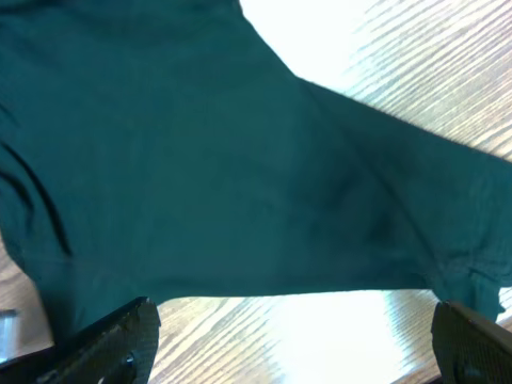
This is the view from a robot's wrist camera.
The approach-axis offset between the TCP and the black fabric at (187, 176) is 9.9 inches.
In the left-right direction, the black fabric is displaced from the claw by 4.3 inches left.
